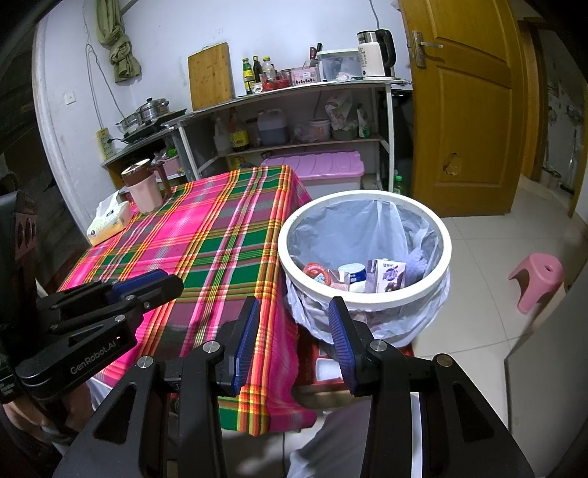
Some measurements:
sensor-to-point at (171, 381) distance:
6.3 cm
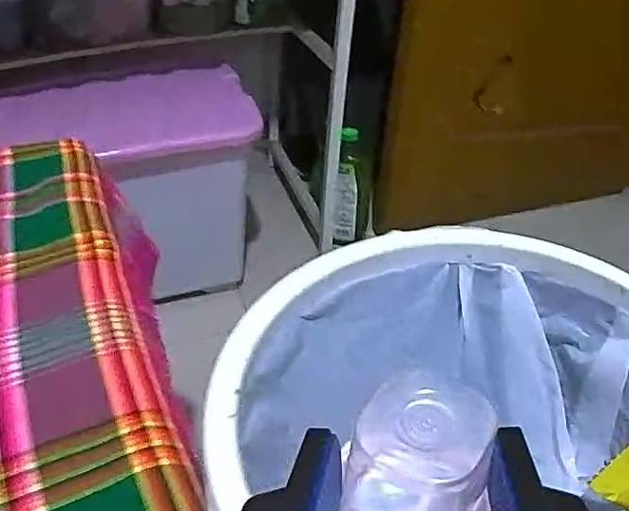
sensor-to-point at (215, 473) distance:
18.3 cm
